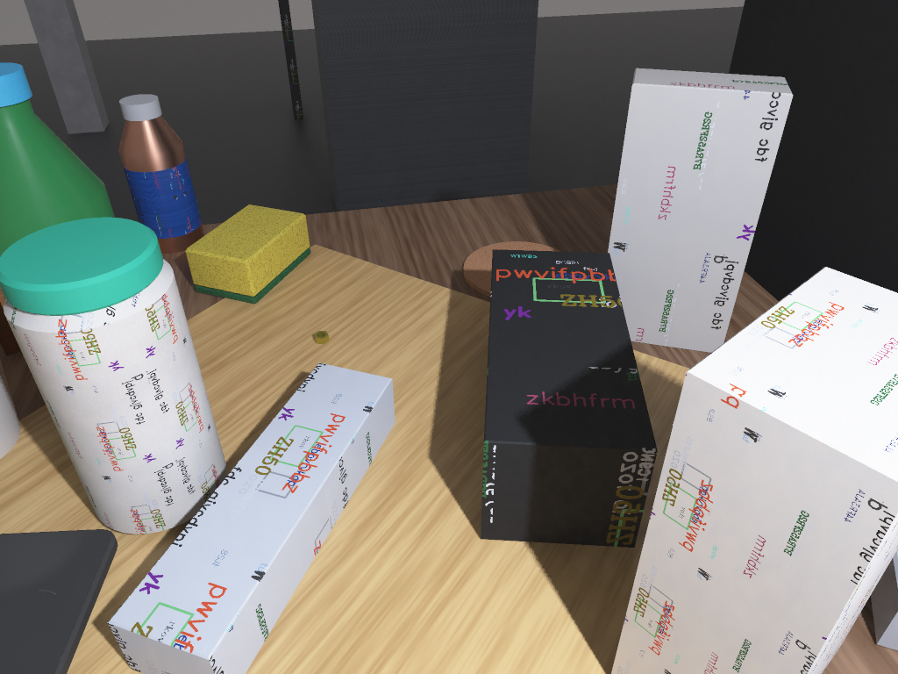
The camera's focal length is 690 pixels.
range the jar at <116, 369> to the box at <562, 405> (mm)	205
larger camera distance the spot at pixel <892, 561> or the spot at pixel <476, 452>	spot at pixel <476, 452>
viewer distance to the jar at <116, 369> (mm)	298
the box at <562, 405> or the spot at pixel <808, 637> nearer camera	spot at pixel <808, 637>
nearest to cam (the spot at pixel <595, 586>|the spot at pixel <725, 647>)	spot at pixel <725, 647>
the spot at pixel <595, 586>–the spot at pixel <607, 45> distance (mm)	4118
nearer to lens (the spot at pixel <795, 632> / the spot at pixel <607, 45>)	spot at pixel <795, 632>
